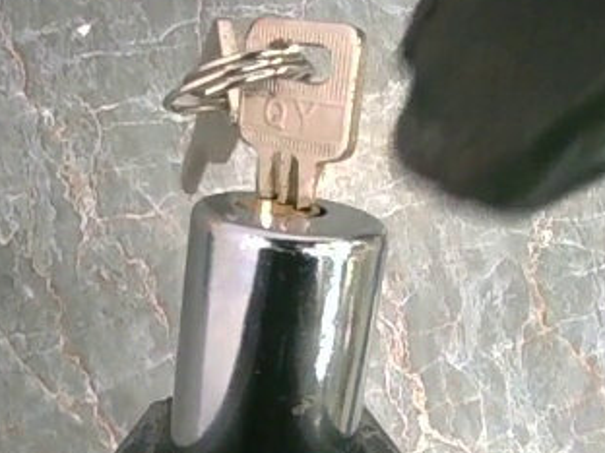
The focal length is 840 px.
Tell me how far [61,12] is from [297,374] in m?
0.164

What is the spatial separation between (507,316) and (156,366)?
0.106 m

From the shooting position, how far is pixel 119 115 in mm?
231

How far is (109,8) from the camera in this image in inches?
9.20

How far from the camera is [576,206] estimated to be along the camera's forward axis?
0.263 metres

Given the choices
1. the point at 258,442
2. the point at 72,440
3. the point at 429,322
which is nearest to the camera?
the point at 258,442

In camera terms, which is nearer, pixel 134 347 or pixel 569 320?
pixel 134 347

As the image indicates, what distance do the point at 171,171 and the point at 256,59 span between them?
13.1cm

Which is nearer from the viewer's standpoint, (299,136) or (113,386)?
(299,136)

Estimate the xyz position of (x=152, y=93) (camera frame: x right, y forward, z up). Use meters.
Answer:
(-0.041, 0.234, 0.036)

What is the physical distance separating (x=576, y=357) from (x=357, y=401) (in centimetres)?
16.9

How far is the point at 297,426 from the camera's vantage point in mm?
101

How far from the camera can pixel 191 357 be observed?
0.338 feet

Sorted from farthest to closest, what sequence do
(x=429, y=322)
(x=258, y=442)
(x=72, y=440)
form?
(x=429, y=322), (x=72, y=440), (x=258, y=442)

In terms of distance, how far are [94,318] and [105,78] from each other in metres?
0.065

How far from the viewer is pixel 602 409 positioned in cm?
25.8

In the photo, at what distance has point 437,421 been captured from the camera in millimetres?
244

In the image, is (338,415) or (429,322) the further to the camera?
(429,322)

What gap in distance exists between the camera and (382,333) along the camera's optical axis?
0.243 metres

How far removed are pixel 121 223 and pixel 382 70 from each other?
0.289ft

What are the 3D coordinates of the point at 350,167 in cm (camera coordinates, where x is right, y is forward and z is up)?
(1.3, 24.6, 1.7)

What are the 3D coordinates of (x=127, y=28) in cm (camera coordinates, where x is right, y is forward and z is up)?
(-4.8, 23.4, 5.4)

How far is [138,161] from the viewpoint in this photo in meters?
0.231
